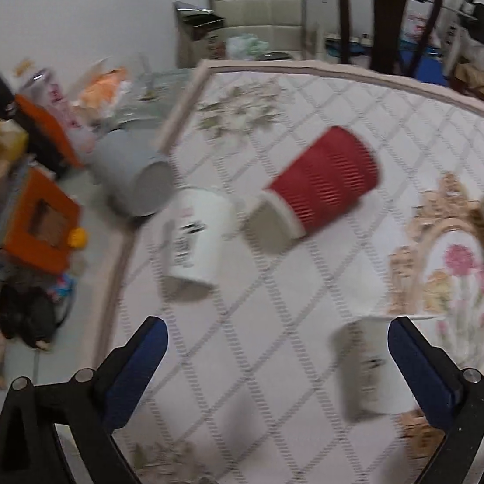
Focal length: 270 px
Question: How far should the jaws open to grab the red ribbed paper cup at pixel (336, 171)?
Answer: 0.082 metres

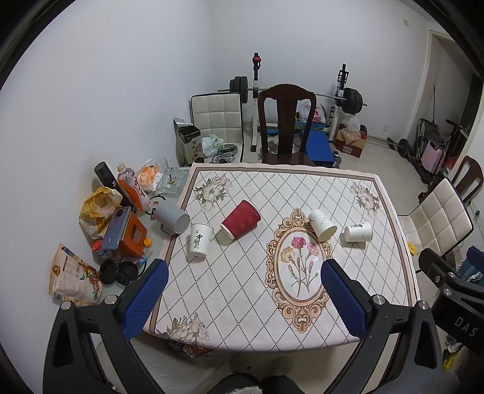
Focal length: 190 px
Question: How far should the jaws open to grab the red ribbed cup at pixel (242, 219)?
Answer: 0.083 metres

